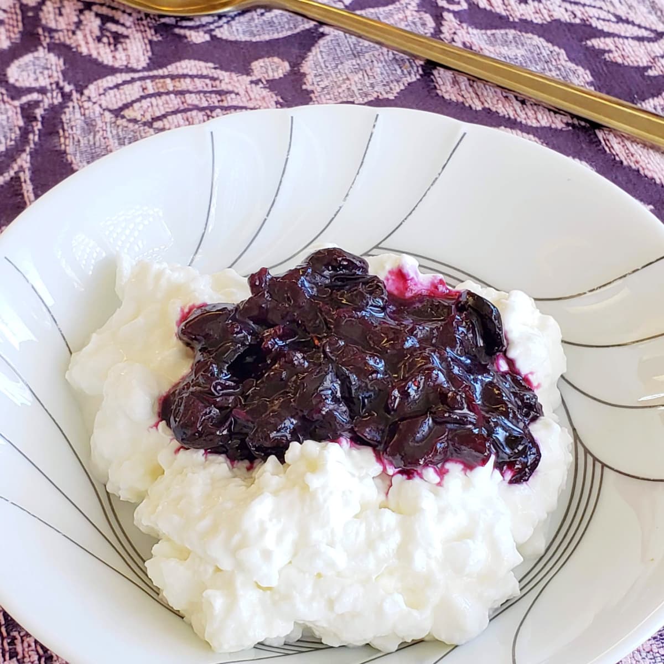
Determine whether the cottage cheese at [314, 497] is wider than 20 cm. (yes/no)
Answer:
No.
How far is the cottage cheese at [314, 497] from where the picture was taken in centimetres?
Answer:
Approximately 25.3 cm.
